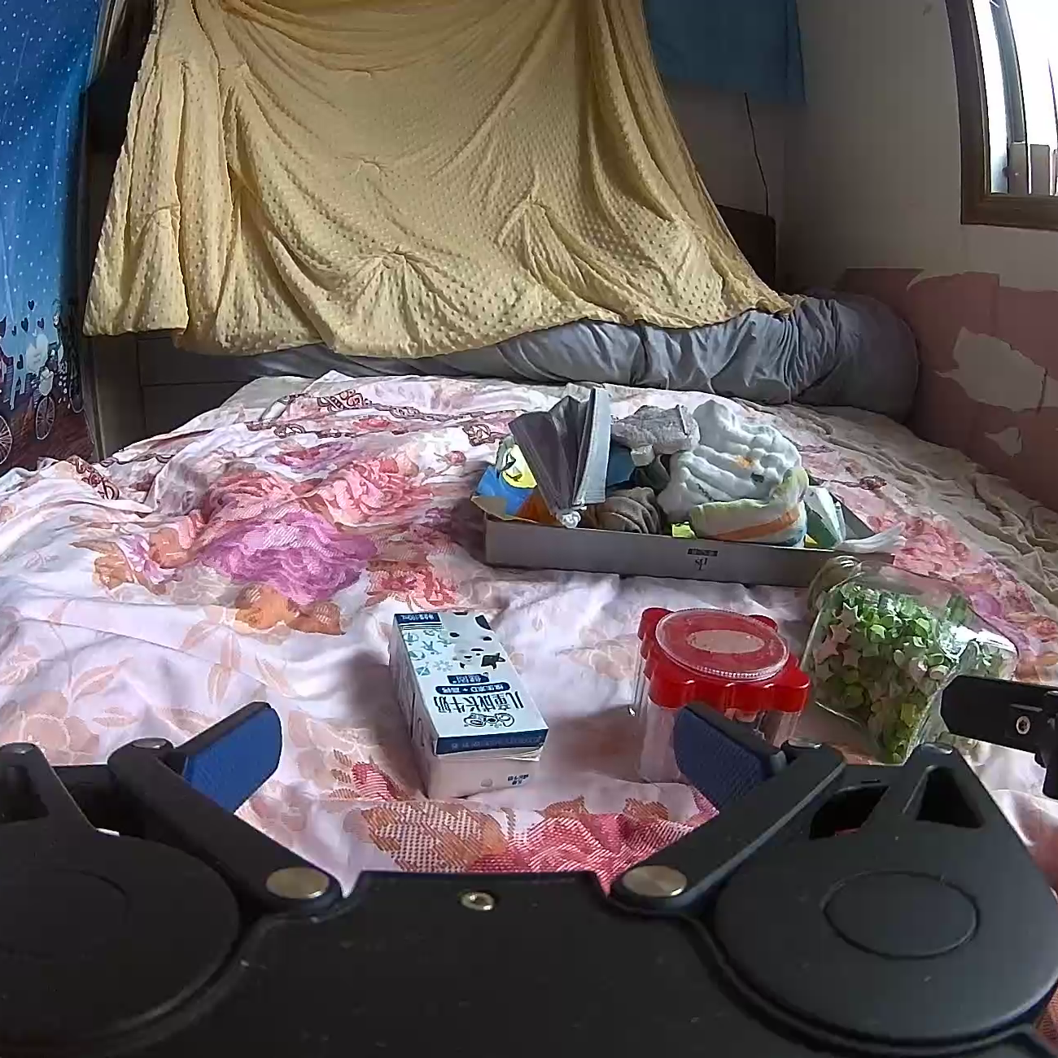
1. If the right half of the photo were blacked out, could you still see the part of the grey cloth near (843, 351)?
No.
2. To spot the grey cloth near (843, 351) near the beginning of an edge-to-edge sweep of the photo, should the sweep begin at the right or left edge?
Right.
